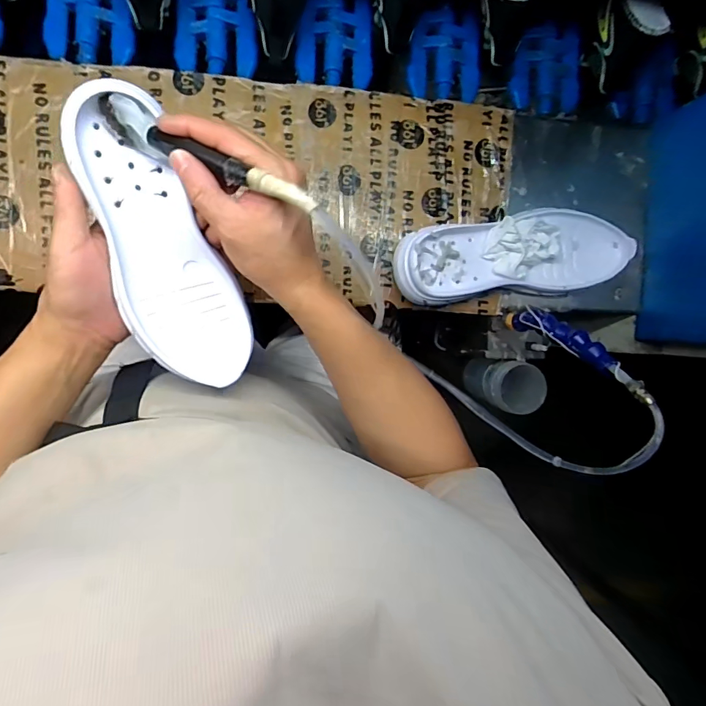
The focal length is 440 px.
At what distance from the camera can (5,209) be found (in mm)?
465

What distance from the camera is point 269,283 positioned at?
322mm

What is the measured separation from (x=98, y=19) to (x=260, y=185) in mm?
415

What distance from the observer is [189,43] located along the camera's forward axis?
0.513m

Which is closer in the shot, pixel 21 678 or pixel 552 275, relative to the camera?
pixel 21 678

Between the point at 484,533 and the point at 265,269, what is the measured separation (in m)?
0.221

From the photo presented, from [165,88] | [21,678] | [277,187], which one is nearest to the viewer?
[21,678]

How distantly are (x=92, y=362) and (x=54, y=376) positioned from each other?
2.7 centimetres

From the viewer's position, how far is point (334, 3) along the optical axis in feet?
1.719

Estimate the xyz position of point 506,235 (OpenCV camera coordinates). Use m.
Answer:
(0.174, -0.134, 0.499)

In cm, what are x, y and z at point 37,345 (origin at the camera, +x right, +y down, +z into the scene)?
(-23.7, -0.6, 33.3)

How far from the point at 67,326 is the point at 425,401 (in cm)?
28.6

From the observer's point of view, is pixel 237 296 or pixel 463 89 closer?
pixel 237 296

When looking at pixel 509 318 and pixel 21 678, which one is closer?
pixel 21 678

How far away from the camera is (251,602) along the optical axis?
0.599 feet

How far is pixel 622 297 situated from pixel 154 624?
619mm

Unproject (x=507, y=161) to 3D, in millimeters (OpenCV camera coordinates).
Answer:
(185, -229, 523)

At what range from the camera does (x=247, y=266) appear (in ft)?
1.024

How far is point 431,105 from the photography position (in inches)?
20.45

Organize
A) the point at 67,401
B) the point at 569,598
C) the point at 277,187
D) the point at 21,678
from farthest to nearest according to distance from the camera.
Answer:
the point at 67,401, the point at 277,187, the point at 569,598, the point at 21,678

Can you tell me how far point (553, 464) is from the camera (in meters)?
0.467

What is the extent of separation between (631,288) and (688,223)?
0.097 m

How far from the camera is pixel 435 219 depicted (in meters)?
0.521
